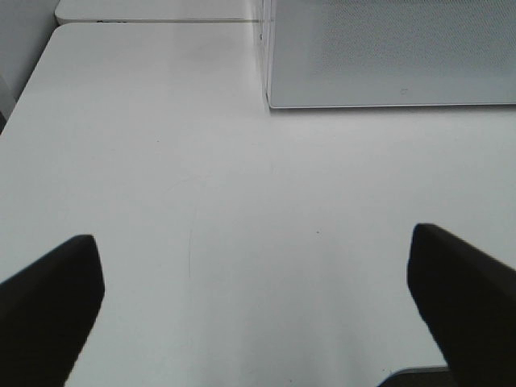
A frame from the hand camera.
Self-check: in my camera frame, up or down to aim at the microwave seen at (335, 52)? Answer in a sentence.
To line up on the microwave, the camera view shows the gripper should go up.
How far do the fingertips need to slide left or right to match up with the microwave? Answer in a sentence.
The lateral shift required before the jaws line up with the microwave is 9.4 centimeters right.
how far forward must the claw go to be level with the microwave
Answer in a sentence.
Along the gripper's pointing direction, the microwave lies ahead of the fingertips by 36.6 centimeters.
